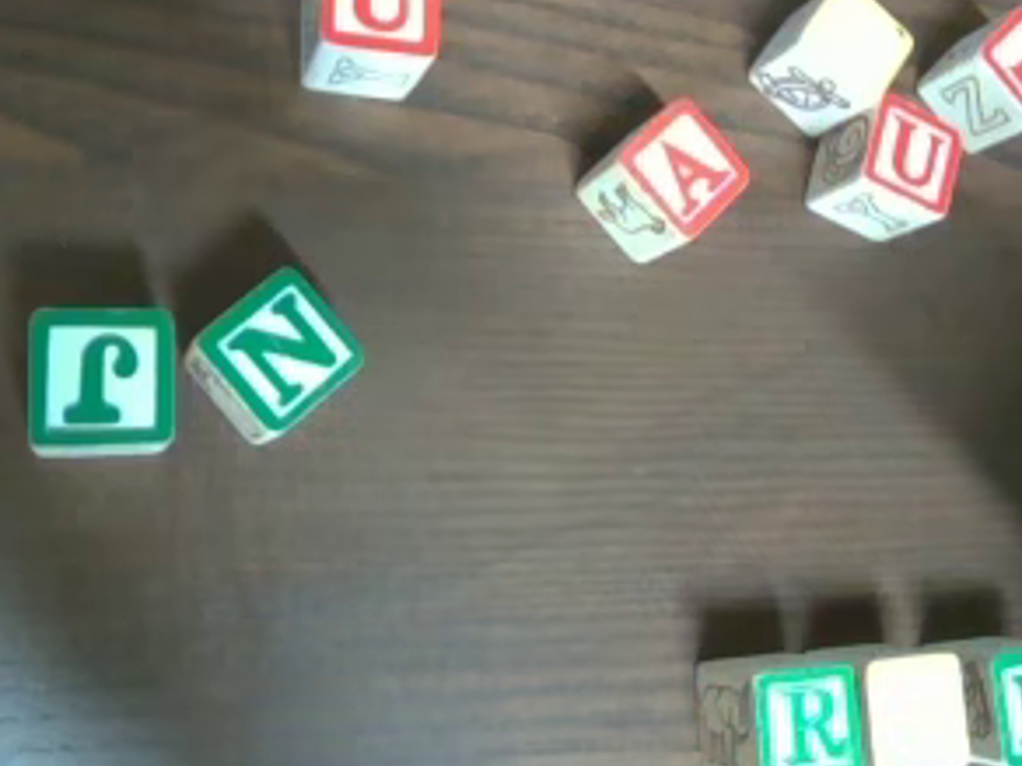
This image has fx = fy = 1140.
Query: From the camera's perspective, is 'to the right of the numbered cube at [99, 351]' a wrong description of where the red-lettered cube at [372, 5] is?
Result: No
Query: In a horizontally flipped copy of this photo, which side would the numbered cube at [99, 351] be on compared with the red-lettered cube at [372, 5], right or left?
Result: Right
